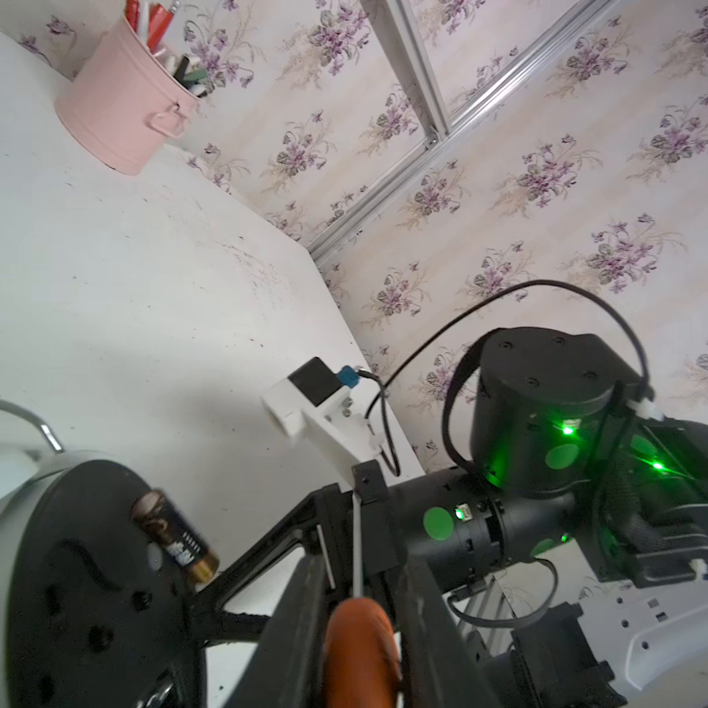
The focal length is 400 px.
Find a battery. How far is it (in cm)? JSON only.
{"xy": [157, 514], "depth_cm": 19.2}
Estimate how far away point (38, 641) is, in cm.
13.0
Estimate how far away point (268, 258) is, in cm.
68.0
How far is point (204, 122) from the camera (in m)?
0.630
